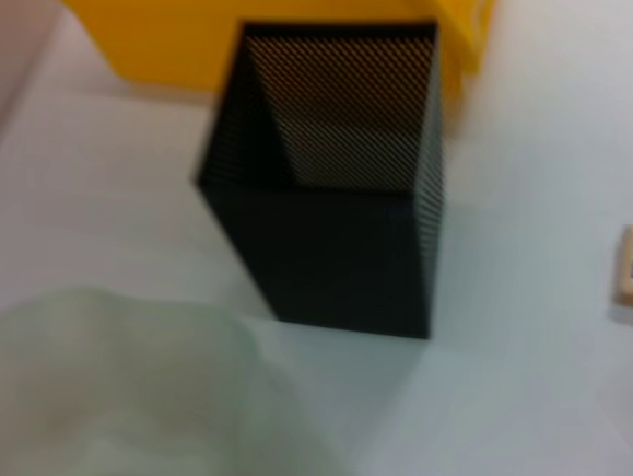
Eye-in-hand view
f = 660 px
Q1. Estimate the camera's range to the point at (371, 426). Answer in a sentence.
A1. The camera is 274 mm from the point at (371, 426).

Q2. how far away is the point at (552, 41) from the camera in this shot
Answer in a sentence.
A2. I'd say 357 mm.

Q3. Kindly provide the distance between the point at (552, 41) and the point at (6, 457). Tell me briefly.
A3. Estimated: 335 mm.

Q4. Work out how far the point at (448, 234) is from the camera's viewpoint. Tell me briefly.
A4. 310 mm or so.

Q5. I need the actual distance from the point at (387, 41) to the point at (371, 426), not the on-screen one. Tell me briefly.
A5. Straight line: 151 mm.

Q6. Looking at this photo, what's the depth of the point at (6, 457)? Answer in a sentence.
A6. I'd say 293 mm.

Q7. I want to know how far the point at (387, 41) is from the camera. Answer in a sentence.
A7. Its depth is about 237 mm.

Q8. What's the distance from my viewpoint to the point at (8, 10)? Tell me briefly.
A8. Approximately 395 mm.

